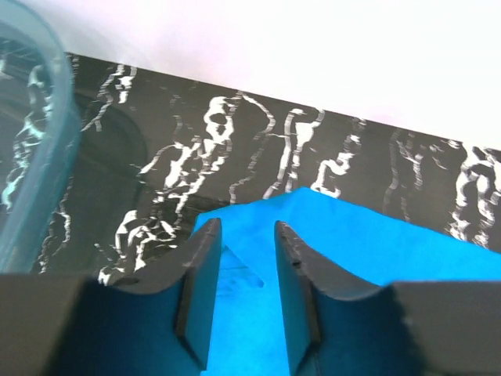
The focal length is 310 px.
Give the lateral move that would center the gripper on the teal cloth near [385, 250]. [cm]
11.3 cm to the right, roughly.
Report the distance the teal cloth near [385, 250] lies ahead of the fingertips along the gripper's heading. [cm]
About 4.4 cm along the axis.
